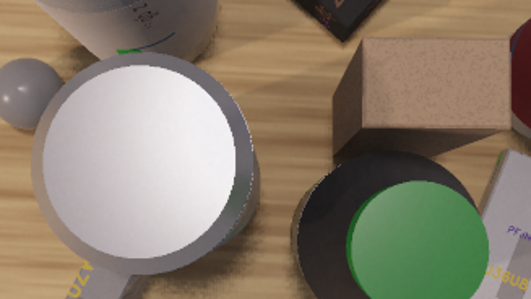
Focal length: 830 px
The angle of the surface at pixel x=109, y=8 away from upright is 0 degrees.
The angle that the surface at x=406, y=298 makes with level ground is 0 degrees.
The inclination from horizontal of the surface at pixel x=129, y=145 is 0 degrees.
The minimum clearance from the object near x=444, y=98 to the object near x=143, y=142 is 29mm.
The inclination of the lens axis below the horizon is 86 degrees.
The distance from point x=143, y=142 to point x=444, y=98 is 78mm.
